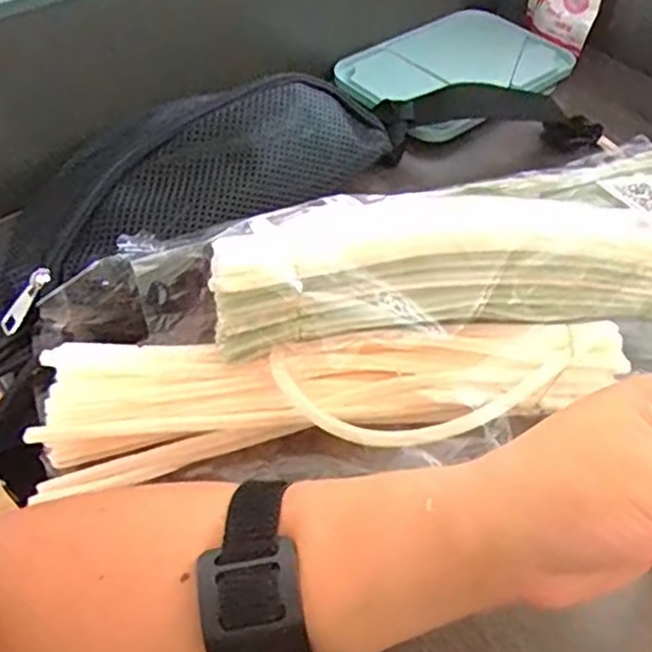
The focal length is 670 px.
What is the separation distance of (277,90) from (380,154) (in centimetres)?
8.9

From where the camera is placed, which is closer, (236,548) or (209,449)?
(236,548)

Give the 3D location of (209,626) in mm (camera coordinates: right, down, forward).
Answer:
(-40, 104, 230)

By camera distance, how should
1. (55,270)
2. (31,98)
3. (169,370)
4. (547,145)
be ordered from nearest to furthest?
(169,370) → (55,270) → (31,98) → (547,145)

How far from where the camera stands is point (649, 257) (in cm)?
35.8

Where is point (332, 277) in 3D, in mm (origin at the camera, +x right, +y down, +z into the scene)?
(3, -23, 319)

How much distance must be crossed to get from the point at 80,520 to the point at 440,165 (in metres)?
0.398

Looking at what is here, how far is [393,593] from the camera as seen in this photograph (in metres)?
0.236

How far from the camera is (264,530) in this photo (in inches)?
9.81

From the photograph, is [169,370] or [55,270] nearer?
[169,370]

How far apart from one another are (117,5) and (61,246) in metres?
0.178

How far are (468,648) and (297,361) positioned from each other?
0.154 metres

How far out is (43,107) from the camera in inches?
19.16

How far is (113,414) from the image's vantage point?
327mm

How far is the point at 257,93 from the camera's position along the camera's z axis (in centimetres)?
40.7

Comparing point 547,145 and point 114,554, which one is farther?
point 547,145

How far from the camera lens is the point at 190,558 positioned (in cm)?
24.4

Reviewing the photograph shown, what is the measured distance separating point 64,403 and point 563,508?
23.0 centimetres

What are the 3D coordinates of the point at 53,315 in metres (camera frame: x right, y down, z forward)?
(-0.135, -0.005, 0.332)

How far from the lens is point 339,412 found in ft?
1.140

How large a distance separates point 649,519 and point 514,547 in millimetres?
44

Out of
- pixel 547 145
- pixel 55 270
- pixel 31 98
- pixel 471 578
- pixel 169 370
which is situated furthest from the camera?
pixel 547 145

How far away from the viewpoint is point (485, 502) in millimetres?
227
